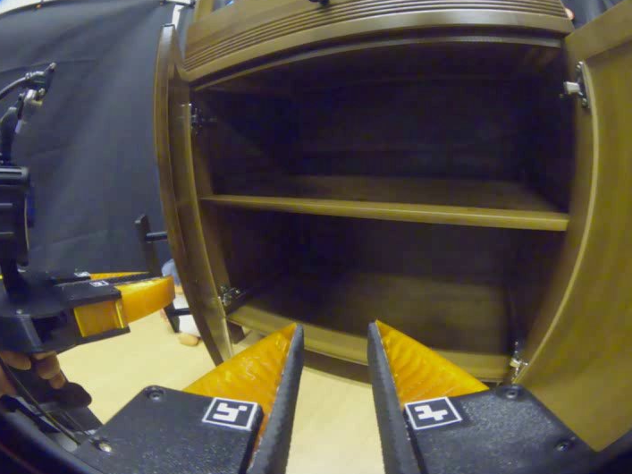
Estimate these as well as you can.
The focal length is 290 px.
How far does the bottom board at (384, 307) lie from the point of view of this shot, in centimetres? 60.4
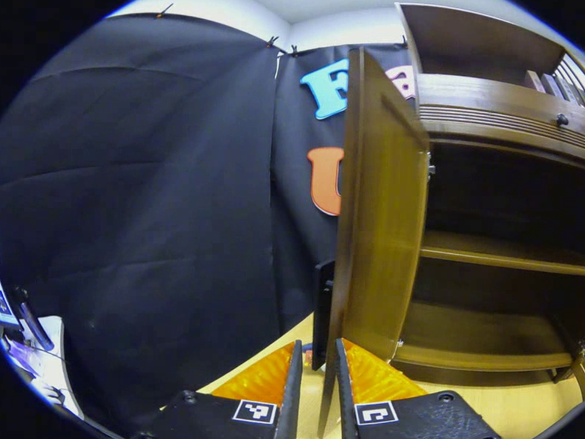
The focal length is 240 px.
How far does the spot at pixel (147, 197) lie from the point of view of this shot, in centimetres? 59.0
